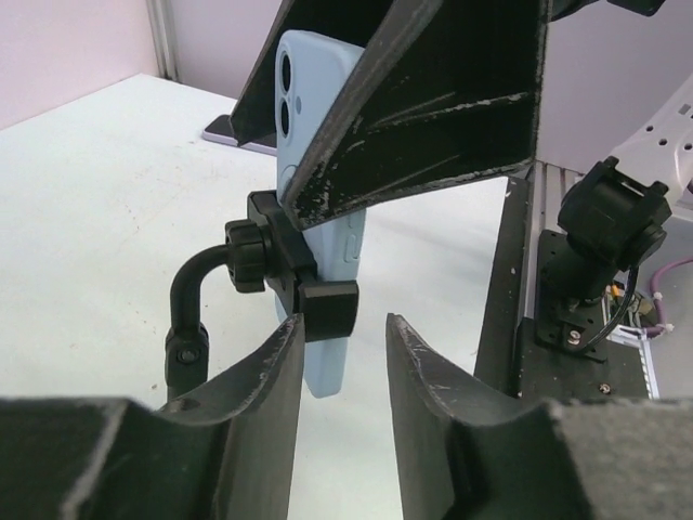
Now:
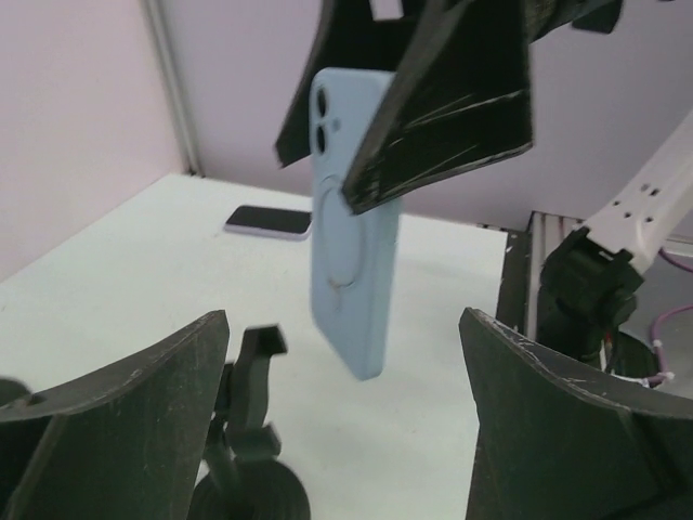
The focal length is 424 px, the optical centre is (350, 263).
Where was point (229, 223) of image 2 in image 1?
[207, 131]
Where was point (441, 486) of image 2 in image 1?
hidden
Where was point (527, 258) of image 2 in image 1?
[527, 204]
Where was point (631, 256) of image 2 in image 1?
[667, 189]
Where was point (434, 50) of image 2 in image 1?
moved
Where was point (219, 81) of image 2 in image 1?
out of view
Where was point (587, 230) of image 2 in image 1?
[615, 160]
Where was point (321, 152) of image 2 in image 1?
moved
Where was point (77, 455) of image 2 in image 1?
on the gripper
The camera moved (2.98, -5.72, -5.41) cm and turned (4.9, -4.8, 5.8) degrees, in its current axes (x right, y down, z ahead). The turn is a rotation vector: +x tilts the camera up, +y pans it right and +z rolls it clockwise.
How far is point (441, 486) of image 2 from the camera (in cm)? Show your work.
In image 1: hidden, so can't triangulate
Depth by eye ≈ 38.9 cm
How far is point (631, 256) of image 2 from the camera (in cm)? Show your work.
In image 1: (667, 189)
Lens distortion: small
With the camera's turn undone = (667, 189) rotated by (-4.9, 4.8, -5.8) degrees = (713, 187)
Shift in x = 713 − 631 = 82 px
Pixels from centre = 713 − 350 = 363 px
Depth = (focal length × move right − pixels from centre × move ahead) / shift = (424 × 2.98 − 363 × (-5.41)) / 82 = (1263.52 − (-1963.83)) / 82 = 3227.35 / 82 = 39.4 cm
